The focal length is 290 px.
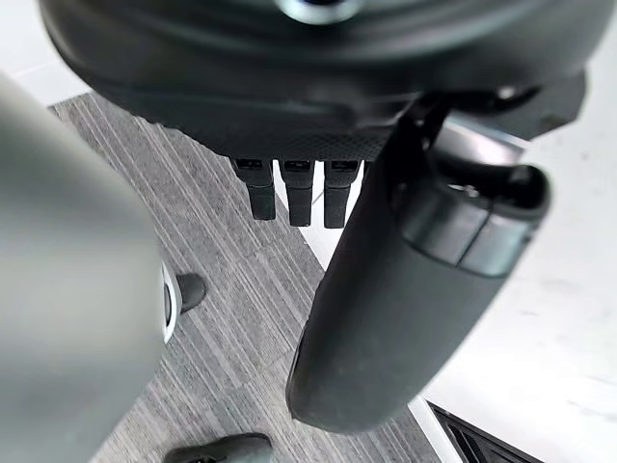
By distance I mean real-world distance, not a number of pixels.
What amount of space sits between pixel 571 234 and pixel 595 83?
86mm

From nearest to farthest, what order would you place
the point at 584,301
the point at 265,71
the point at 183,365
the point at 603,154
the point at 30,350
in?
1. the point at 265,71
2. the point at 30,350
3. the point at 603,154
4. the point at 584,301
5. the point at 183,365

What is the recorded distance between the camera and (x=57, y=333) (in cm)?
11.4

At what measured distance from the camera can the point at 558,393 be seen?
0.825ft

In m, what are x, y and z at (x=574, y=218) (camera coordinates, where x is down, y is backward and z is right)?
(-0.016, -0.170, 0.149)

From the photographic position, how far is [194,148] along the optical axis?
0.607 m

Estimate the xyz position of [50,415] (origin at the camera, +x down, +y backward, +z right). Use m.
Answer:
(0.068, -0.113, -0.110)

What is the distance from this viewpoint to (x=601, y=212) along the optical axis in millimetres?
157

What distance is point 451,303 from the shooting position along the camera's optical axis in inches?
1.93

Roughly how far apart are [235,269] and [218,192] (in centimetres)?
16.8

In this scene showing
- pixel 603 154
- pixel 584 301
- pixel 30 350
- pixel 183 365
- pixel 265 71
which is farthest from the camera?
pixel 183 365

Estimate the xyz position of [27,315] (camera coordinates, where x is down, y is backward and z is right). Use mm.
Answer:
(26, -103, -108)

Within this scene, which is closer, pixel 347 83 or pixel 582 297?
pixel 347 83

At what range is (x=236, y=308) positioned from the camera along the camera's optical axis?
23.06 inches

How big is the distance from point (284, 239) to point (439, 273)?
0.596 metres

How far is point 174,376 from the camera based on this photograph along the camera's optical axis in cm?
53.0

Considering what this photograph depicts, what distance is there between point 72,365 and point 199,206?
0.514 meters

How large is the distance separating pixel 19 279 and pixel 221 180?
0.540 meters

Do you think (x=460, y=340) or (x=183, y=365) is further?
(x=183, y=365)

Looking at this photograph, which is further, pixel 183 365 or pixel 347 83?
pixel 183 365

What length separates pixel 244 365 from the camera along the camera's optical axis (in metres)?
0.569

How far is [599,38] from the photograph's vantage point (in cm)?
5.4

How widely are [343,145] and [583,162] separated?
0.510 feet
